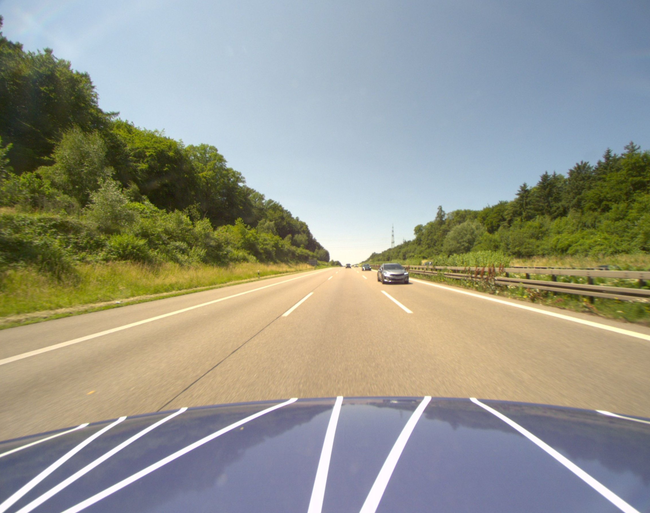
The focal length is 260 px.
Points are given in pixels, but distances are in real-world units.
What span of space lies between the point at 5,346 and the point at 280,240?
60397mm

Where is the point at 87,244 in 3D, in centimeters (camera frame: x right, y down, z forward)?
(-1495, -71, 1747)

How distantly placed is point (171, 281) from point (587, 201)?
74.8 meters

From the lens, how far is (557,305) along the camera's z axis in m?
7.76

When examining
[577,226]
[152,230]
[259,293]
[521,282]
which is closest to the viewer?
[521,282]

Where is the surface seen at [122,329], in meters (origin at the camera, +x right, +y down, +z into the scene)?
(-5.53, 2.03, 7.40)

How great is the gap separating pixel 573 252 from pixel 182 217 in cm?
5443

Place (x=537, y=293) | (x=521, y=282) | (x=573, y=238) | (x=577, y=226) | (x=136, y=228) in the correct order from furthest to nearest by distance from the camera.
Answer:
(x=577, y=226), (x=573, y=238), (x=136, y=228), (x=521, y=282), (x=537, y=293)

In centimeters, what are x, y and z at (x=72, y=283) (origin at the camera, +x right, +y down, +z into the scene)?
(-1198, 133, 1310)

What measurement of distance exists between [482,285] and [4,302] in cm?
1919

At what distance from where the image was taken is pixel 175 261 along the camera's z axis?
23.0 metres

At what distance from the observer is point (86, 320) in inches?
352

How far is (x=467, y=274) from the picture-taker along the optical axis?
49.4ft

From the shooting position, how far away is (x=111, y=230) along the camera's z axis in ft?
67.3

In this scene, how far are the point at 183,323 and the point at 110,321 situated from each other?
9.15ft

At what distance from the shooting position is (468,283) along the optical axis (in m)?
13.8

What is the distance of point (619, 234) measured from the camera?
3492cm

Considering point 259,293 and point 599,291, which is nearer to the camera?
point 599,291

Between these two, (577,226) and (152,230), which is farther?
(577,226)

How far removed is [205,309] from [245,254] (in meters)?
30.6

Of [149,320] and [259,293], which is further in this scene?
[259,293]

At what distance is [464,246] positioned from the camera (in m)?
75.2

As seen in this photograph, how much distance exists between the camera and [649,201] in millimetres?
34056
